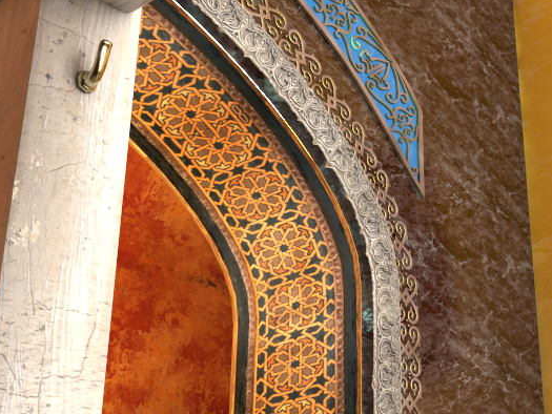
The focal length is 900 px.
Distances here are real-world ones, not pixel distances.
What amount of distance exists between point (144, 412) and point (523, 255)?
3.47 m

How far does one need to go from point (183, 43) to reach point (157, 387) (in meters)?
3.87

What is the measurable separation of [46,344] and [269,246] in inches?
173

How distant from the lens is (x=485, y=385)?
6251mm

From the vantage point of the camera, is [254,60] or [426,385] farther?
[426,385]

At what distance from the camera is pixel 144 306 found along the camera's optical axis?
8.59m

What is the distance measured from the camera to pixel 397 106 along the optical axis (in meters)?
6.42

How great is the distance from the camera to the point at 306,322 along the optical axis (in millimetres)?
5920

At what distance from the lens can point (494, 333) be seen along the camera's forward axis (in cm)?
650

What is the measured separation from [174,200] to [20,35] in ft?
22.6

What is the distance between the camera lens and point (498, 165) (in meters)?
7.18

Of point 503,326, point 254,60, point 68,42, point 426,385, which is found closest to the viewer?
point 68,42

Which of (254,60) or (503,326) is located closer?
(254,60)

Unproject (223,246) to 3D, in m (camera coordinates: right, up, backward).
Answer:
(-0.32, -0.27, -6.43)

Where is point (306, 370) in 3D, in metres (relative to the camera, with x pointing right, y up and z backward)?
(0.21, -1.02, -5.79)

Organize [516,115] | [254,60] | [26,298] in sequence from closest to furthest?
[26,298]
[254,60]
[516,115]

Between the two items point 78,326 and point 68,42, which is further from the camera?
point 68,42

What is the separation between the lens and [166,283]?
28.9 feet

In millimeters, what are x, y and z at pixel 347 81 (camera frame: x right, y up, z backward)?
(450, 834, -6115)

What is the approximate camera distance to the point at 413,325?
590 centimetres

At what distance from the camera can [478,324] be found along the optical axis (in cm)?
640

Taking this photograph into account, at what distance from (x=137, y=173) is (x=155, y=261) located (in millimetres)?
807

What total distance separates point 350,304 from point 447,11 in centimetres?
284
